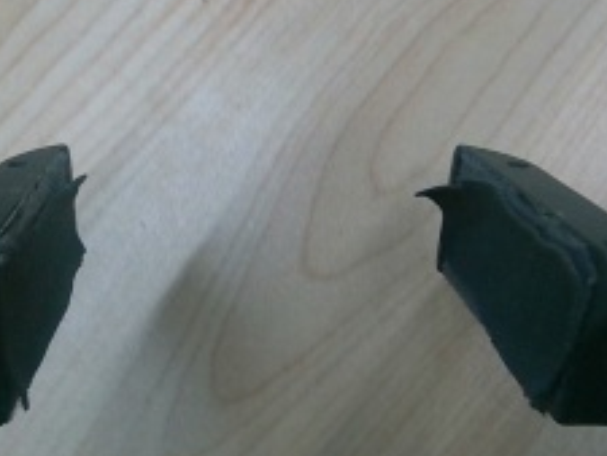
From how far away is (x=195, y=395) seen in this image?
0.374 ft

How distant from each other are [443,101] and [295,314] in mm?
53

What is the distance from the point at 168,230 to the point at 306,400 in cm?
4.4

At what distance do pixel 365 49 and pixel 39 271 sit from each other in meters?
0.084

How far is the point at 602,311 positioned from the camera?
75 millimetres

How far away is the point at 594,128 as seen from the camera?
120 millimetres

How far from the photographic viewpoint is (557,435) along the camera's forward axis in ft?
0.357

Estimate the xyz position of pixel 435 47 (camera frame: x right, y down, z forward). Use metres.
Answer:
(0.028, -0.039, 0.127)

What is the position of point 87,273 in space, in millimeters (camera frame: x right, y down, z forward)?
(-47, 10, 122)

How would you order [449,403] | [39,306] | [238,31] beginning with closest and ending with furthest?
[39,306] < [449,403] < [238,31]

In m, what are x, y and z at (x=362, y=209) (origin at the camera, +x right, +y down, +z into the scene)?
(0.011, -0.004, 0.120)

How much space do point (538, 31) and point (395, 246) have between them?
0.054 metres

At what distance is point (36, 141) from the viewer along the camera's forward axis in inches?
5.17

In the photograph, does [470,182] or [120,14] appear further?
[120,14]

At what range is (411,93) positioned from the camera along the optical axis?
0.411 feet

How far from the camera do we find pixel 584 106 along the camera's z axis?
0.121 meters

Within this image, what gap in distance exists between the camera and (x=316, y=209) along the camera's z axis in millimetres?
121

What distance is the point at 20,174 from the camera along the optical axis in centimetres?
8.6

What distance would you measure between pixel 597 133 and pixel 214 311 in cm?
8.2

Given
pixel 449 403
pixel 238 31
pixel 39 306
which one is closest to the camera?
pixel 39 306

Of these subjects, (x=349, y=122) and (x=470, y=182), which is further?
(x=349, y=122)
